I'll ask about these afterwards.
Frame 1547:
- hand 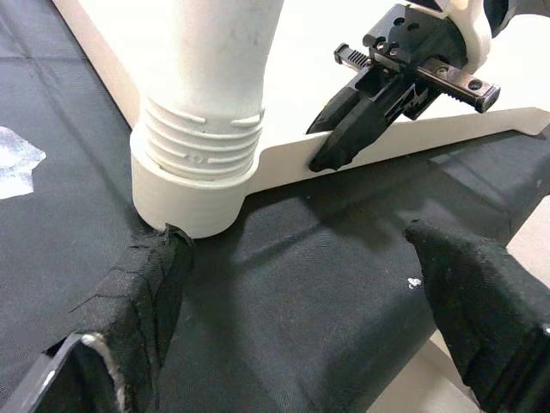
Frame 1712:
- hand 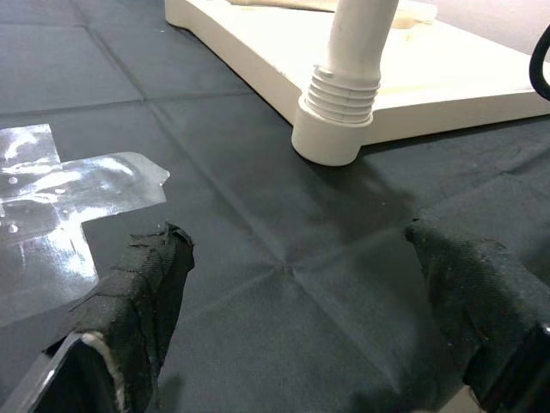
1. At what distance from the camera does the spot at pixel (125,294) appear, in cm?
6.7
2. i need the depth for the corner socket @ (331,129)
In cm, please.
23.9
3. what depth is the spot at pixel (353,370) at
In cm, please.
14.9
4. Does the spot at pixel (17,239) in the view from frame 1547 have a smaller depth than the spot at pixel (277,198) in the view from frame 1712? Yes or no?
yes
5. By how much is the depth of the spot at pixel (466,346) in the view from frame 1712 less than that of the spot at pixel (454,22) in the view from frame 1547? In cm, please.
11.2
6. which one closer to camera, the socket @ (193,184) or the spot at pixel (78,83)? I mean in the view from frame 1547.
socket @ (193,184)
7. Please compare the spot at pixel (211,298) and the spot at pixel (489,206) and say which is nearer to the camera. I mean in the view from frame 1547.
spot at pixel (211,298)
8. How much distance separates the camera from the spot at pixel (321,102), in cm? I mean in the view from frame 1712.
23.1
